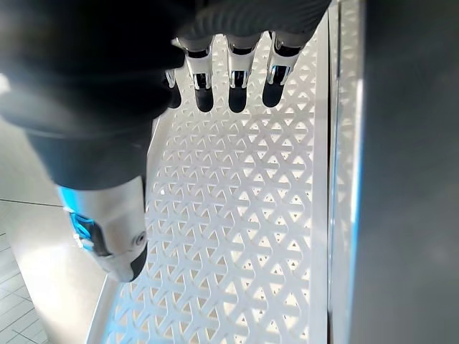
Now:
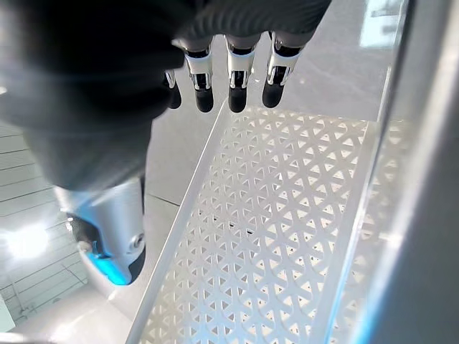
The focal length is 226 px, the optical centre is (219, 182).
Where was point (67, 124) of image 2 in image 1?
on the gripper
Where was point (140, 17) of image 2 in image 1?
on the gripper
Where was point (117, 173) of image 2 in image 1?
on the gripper
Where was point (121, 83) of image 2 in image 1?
on the gripper
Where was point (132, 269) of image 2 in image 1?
on the gripper
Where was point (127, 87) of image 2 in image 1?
on the gripper
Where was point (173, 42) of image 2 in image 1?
on the gripper
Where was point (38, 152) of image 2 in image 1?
on the gripper
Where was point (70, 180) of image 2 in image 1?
on the gripper
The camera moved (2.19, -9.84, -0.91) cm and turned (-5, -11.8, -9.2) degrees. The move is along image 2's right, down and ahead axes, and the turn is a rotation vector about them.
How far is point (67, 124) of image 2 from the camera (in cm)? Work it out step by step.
Match in image 1: it moves with the camera, so can't triangulate
Depth by eye ≈ 4.3 cm
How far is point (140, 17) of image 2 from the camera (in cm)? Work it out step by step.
Match in image 1: it moves with the camera, so can't triangulate
Depth by eye ≈ 4.0 cm
